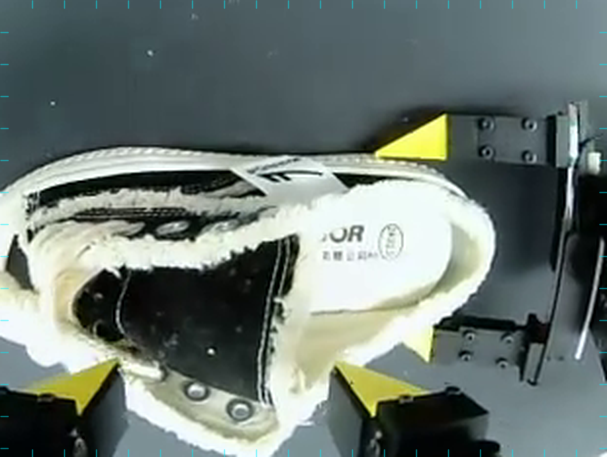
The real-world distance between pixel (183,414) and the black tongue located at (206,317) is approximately 4 cm.
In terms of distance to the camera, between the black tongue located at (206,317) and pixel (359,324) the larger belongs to pixel (359,324).
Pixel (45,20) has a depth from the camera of 17 cm.
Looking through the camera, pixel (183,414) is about 13 cm away.
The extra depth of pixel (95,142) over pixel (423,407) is 11 cm.
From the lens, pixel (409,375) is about 25 cm away.
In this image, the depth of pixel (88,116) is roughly 19 cm.
